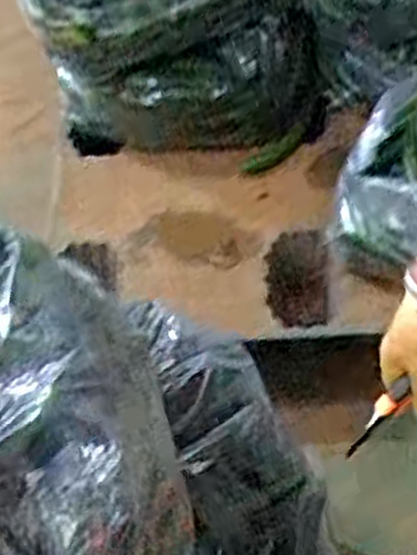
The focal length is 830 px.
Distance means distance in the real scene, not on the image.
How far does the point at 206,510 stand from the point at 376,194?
0.702 metres

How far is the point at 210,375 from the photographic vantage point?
0.909m

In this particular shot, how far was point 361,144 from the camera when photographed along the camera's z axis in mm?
1382

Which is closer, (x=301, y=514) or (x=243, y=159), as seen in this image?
(x=301, y=514)

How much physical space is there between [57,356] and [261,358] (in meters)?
0.724

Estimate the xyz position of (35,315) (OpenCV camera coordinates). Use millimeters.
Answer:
(-143, 34, 702)

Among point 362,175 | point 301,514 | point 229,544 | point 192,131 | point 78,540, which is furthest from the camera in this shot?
point 192,131

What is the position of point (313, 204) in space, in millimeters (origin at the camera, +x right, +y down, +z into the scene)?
(191, -128, 1554)

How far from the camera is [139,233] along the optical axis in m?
1.572

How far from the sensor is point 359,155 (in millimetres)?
1381

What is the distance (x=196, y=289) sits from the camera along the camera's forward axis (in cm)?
150.0

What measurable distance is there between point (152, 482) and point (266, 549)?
223mm

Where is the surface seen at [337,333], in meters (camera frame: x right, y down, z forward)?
(0.217, 0.095, 1.403)

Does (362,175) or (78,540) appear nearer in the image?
(78,540)

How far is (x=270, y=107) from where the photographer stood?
163.3 cm

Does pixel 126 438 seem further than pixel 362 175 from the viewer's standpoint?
No

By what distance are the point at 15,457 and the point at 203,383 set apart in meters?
0.291

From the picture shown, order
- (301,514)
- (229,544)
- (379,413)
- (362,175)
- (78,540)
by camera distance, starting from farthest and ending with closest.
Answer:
(362,175), (301,514), (229,544), (379,413), (78,540)

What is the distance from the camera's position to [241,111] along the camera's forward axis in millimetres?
1621

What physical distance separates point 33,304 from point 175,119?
95.3 cm

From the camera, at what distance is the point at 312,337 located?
140.2cm

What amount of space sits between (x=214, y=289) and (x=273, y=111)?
37.3 centimetres

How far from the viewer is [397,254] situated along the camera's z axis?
134.1cm
